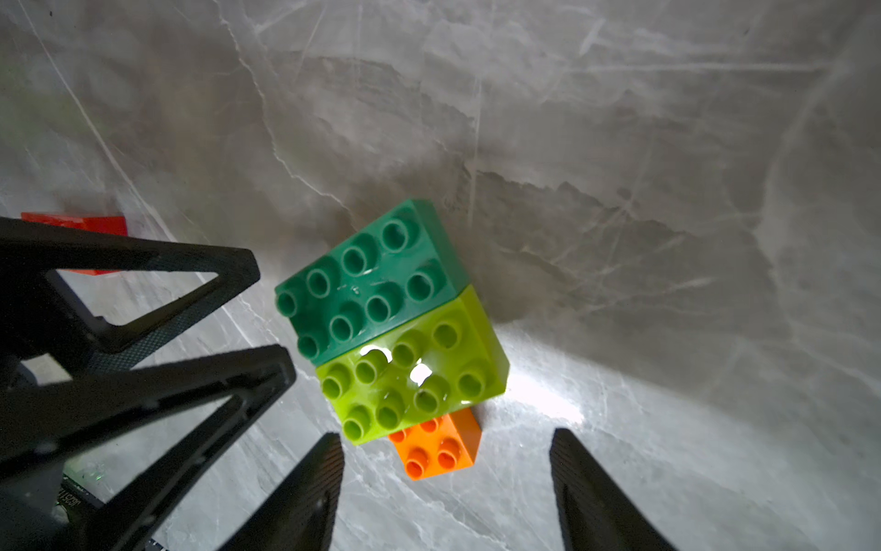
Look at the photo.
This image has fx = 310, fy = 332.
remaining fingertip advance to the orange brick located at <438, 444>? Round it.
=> Around 2 cm.
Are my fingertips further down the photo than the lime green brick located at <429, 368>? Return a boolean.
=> True.
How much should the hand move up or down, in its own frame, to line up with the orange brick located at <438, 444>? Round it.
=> Down by 3 cm.
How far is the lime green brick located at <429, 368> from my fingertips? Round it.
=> Around 2 cm.
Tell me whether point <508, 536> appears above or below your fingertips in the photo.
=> Below.
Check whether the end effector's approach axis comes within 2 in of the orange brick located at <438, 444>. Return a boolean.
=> True
